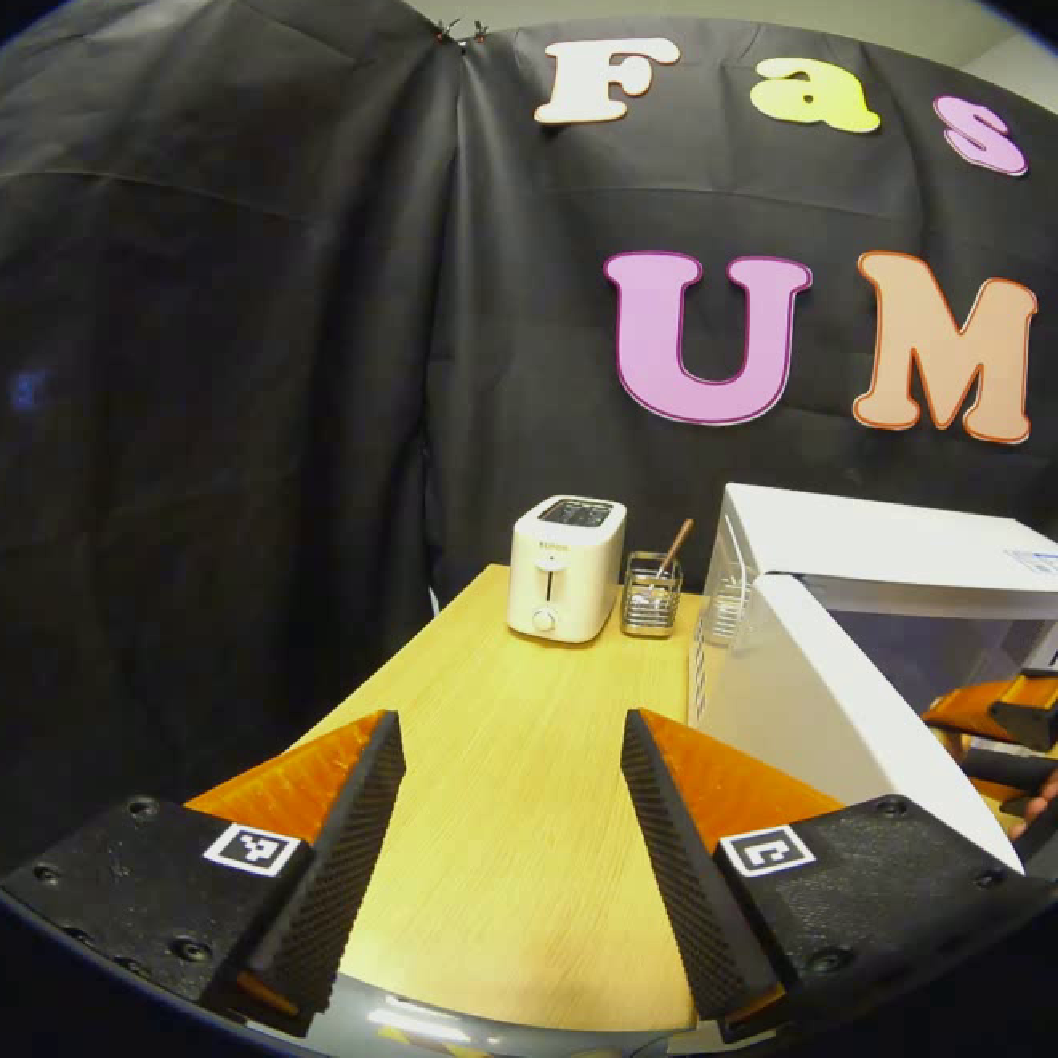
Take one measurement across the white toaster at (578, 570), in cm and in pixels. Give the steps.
Physical size ≈ 13.1 cm
Edge pixels: (511, 562), (618, 575)
Size in the image = √((618 - 511)² + (575 - 562)²) = 108 px
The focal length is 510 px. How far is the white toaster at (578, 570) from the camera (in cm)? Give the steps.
Depth = focal length × physical size / size in the image = 510 × 13.1 / 108 = 61.9 cm
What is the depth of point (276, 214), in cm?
48.8
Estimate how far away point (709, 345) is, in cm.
70.0
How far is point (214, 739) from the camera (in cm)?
48.9
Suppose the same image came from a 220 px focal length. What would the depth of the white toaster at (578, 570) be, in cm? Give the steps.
Depth = focal length × physical size / size in the image = 220 × 13.1 / 108 = 26.7 cm
